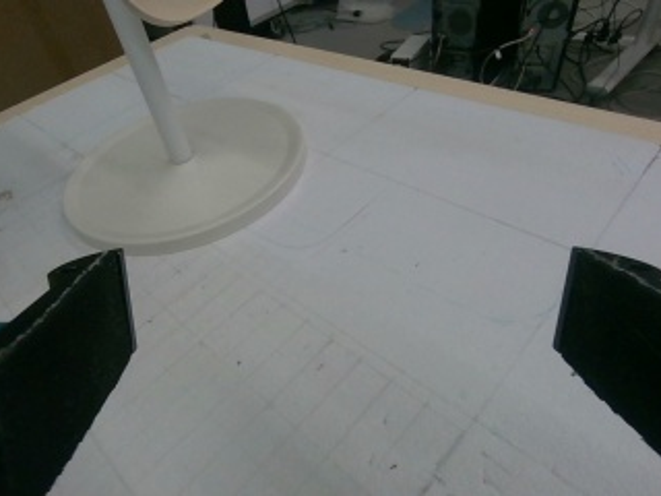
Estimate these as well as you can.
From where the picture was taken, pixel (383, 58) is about 2.060 meters away.
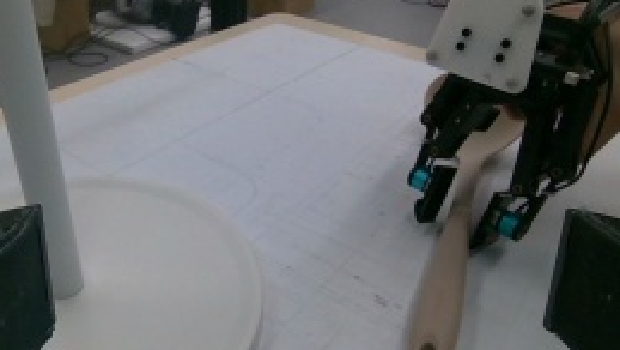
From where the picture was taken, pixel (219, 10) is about 1.529 meters away.
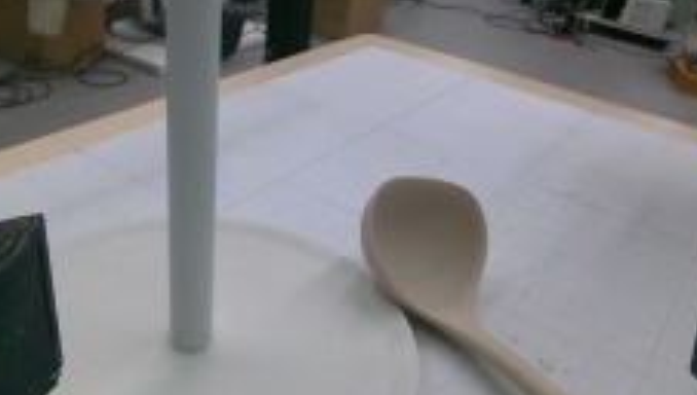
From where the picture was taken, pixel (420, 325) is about 0.350 meters away.
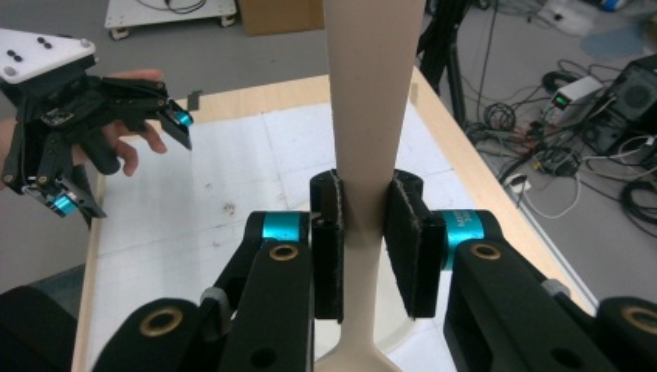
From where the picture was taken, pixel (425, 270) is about 0.079 meters away.
